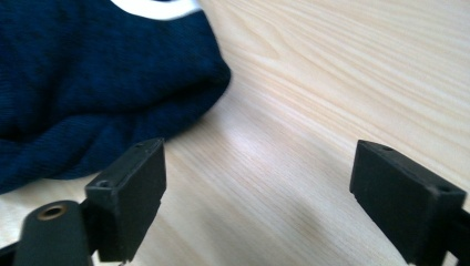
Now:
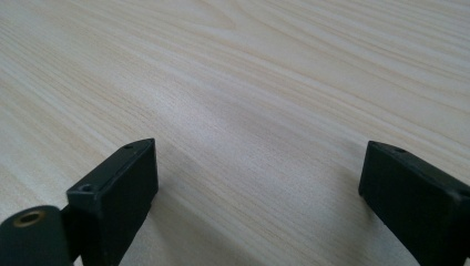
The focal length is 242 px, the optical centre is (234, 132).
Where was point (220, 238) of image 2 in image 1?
[261, 226]
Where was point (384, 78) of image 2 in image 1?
[400, 113]
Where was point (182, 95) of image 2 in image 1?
[234, 111]
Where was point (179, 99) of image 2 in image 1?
[231, 113]
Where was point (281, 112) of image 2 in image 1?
[313, 133]
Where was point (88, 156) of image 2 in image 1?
hidden
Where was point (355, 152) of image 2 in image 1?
hidden
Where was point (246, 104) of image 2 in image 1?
[286, 123]
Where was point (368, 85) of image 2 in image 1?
[387, 119]
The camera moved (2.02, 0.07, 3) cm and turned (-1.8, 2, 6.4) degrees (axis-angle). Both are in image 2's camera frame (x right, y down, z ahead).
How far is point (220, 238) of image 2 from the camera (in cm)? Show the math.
Same point in image 1: (261, 226)
Lens distortion: small
Corrected for the turn = (261, 226) rotated by (1.8, -2, -6.4) degrees = (262, 214)
Shift in x = 262 - 220 = 42 px
Pixels from centre = 262 - 234 = 28 px
Depth = (focal length × move right - pixels from centre × move ahead) / shift = (242 × 2.02 - 28 × 3) / 42 = (488.84 - 84) / 42 = 404.84 / 42 = 9.6 cm
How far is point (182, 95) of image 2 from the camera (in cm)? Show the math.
Same point in image 1: (234, 111)
Lens distortion: small
Corrected for the turn = (234, 111) rotated by (1.8, -2, -6.4) degrees = (223, 104)
Shift in x = 223 - 182 = 41 px
Pixels from centre = 223 - 234 = -11 px
Depth = (focal length × move right - pixels from centre × move ahead) / shift = (242 × 2.02 - (-11) × 3) / 41 = (488.84 - (-33)) / 41 = 521.84 / 41 = 12.7 cm
